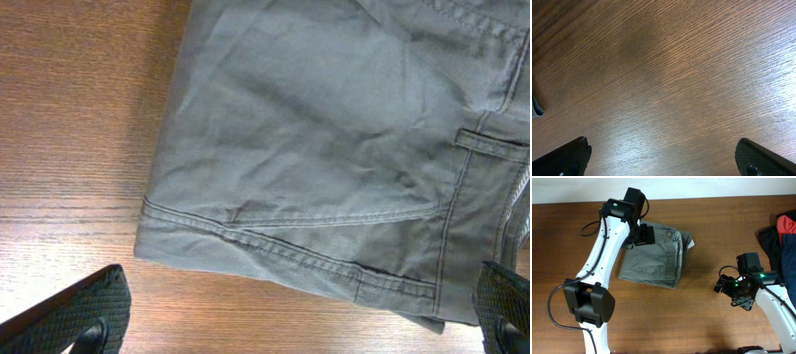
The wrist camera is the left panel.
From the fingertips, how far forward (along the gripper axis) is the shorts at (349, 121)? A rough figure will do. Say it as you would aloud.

One hundred thirty-nine millimetres

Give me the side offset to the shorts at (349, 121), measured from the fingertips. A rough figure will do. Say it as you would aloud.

Right twenty-eight millimetres

